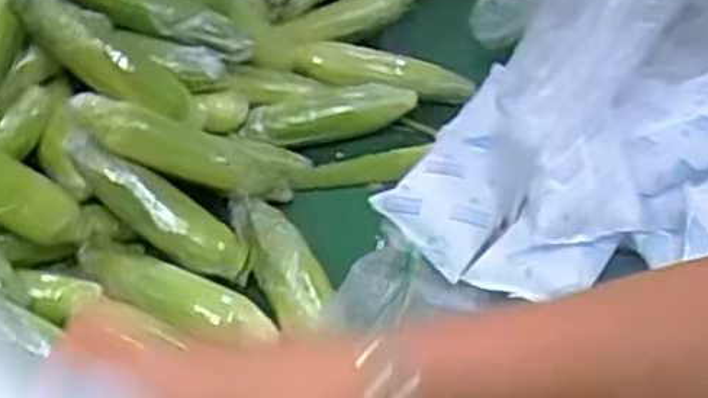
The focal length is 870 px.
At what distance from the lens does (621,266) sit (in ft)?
2.72

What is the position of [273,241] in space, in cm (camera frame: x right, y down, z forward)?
(-7.7, 4.1, 84.4)

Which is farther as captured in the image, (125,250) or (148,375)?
(125,250)

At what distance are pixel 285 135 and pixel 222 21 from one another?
0.483 ft

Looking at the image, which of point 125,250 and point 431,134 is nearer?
point 125,250

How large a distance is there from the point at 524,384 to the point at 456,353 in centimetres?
3.0

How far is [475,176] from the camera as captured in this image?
90.2 cm

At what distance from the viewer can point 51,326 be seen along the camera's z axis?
776 mm

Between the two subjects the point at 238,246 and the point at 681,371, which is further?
the point at 238,246

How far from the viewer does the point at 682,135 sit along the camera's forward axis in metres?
0.87

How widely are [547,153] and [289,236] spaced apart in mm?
260

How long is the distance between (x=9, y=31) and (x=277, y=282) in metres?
0.35

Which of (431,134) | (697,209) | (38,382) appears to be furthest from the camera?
(431,134)

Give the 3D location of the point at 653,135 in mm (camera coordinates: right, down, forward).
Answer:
(302, -64, 866)

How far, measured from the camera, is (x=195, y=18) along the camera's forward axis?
3.094 ft

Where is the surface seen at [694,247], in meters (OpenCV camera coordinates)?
(0.310, 0.044, 0.786)

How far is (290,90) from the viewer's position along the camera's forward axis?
1028 millimetres

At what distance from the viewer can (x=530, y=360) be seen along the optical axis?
1.123 ft

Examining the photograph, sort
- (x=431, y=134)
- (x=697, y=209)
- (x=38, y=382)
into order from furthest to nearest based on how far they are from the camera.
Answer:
(x=431, y=134) > (x=697, y=209) > (x=38, y=382)

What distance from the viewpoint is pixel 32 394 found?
0.31m

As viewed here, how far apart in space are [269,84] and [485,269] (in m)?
0.36

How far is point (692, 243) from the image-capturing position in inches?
31.01

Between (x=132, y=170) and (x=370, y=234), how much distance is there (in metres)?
0.27
